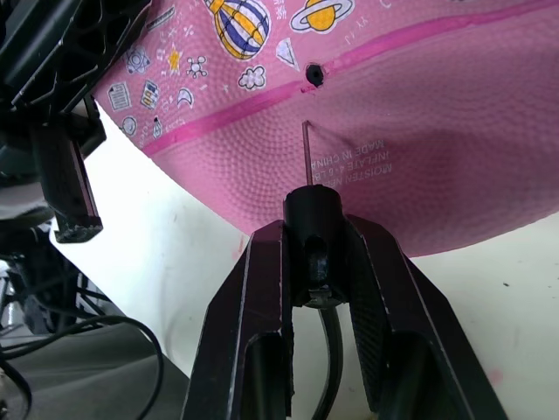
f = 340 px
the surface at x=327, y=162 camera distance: 112 millimeters
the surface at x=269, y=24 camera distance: 108 millimeters
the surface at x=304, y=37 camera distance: 104 millimeters
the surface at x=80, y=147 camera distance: 141 millimeters
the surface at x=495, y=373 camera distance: 143 millimeters
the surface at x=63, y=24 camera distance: 95 millimeters
